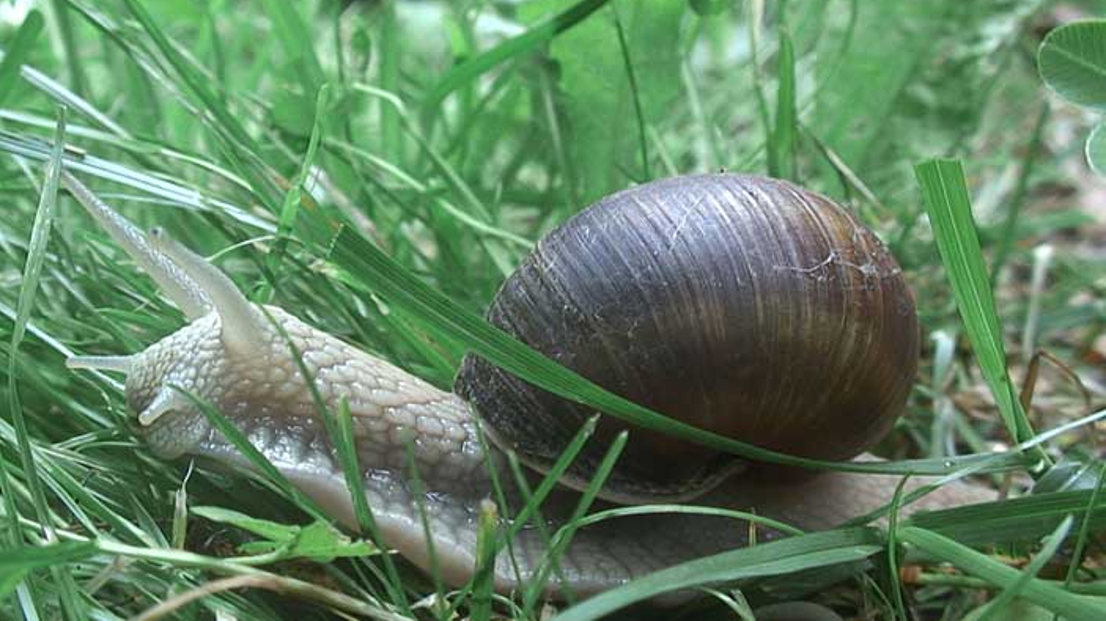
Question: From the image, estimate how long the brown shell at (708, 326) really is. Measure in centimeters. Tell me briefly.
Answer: Roughly 4.0 centimeters.

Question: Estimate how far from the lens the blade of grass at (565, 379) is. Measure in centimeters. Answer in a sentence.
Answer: I'd say 14.9 centimeters.

